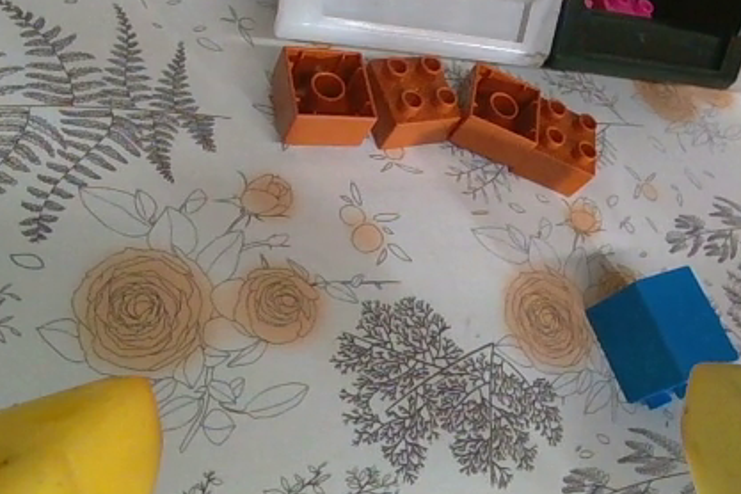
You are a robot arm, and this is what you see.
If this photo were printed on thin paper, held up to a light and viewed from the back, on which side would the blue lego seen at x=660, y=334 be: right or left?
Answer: Left.
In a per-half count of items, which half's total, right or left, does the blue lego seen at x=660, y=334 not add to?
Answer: Left.
